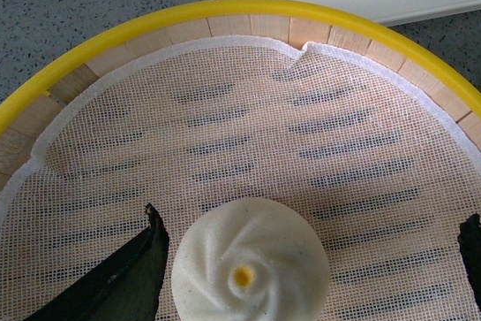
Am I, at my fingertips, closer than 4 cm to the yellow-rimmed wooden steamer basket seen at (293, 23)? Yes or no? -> no
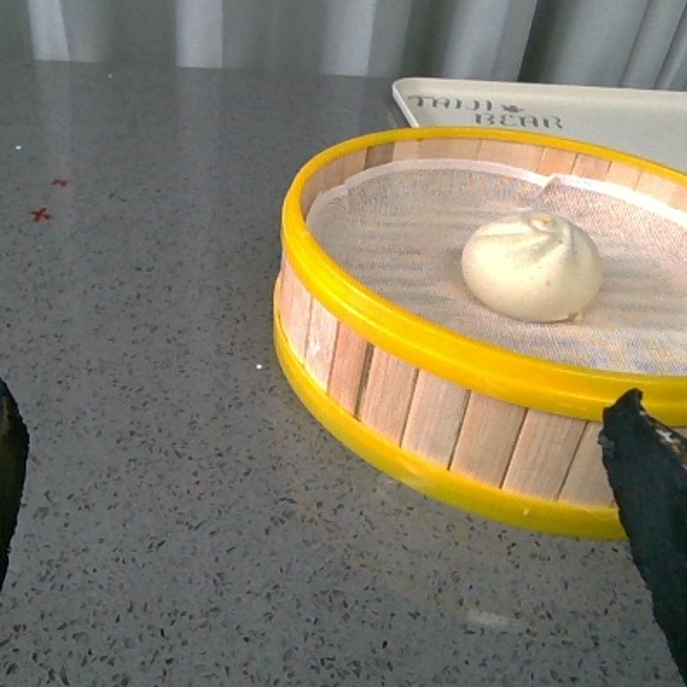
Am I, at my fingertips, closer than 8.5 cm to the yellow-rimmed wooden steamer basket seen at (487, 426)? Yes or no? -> no
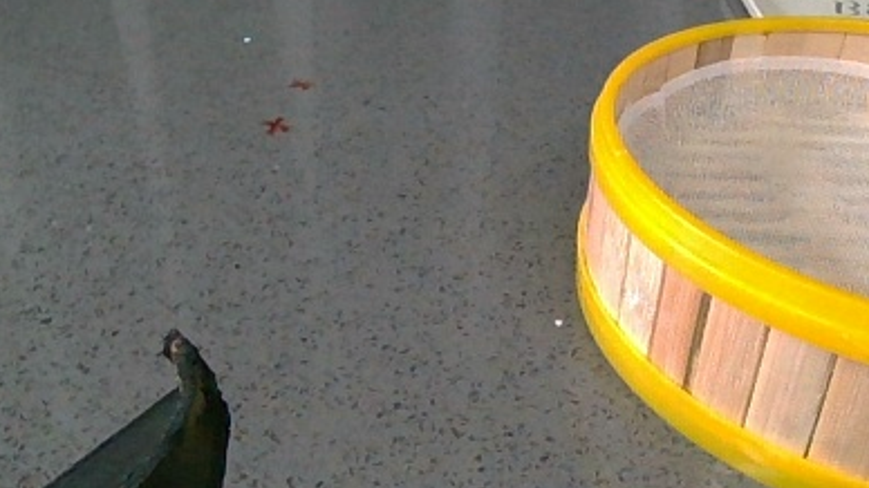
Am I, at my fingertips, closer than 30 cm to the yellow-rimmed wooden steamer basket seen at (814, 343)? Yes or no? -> yes
